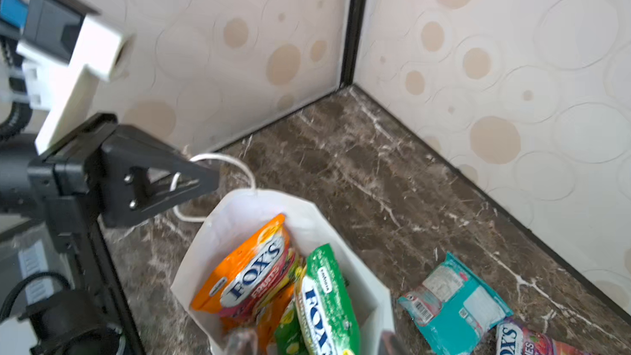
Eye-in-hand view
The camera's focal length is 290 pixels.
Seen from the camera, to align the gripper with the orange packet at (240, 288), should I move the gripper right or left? Left
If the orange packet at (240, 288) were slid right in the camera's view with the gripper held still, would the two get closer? Yes
